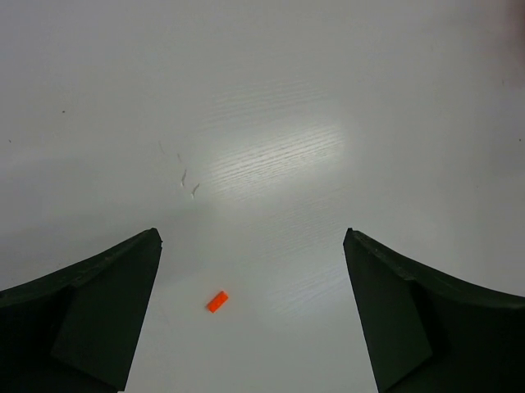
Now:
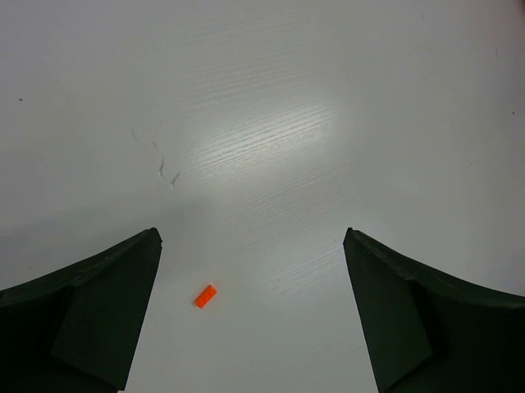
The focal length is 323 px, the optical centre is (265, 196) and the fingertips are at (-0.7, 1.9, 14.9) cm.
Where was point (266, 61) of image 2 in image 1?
[283, 84]
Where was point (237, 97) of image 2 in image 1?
[256, 116]
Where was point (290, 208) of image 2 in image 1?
[301, 221]
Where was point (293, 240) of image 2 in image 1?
[303, 252]
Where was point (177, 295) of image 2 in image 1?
[190, 298]
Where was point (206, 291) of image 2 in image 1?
[218, 296]
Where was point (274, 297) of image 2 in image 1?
[282, 307]
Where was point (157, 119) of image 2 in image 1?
[182, 133]
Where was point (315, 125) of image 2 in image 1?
[328, 144]
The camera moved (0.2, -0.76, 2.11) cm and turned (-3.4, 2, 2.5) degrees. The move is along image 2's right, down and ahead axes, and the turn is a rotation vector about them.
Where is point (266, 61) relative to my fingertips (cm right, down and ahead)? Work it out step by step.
Same point in image 1: (283, 84)
Lens distortion: small
Without the rotation = (283, 84) rotated by (3.4, -2, -2.5) degrees = (267, 62)
Disparity in x = 267 - 266 = 1 px, too small to triangulate
Depth ≈ 33.7 cm
Right of the camera = (x - centre x) * depth / focal length = (266 - 265) * 33.7 / 323 = 0.1 cm
Down from the camera = (y - centre y) * depth / focal length = (61 - 196) * 33.7 / 323 = -14.1 cm
Offset = (right, down, depth) - fingertips = (0.1, -14.1, 33.7) - (-0.7, 1.9, 14.9) = (0.8, -16.0, 18.8) cm
Between the fingers? no
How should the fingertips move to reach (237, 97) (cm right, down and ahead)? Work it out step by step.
Same point in image 1: (256, 116)
Lens distortion: small
Without the rotation = (256, 116) rotated by (3.4, -2, -2.5) degrees = (240, 96)
Disparity in x = 240 - 237 = 3 px, too small to triangulate
Depth ≈ 33.0 cm
Right of the camera = (x - centre x) * depth / focal length = (237 - 265) * 33.0 / 323 = -2.9 cm
Down from the camera = (y - centre y) * depth / focal length = (97 - 196) * 33.0 / 323 = -10.1 cm
Offset = (right, down, depth) - fingertips = (-2.9, -10.1, 33.0) - (-0.7, 1.9, 14.9) = (-2.2, -12.0, 18.1) cm
Between the fingers? no
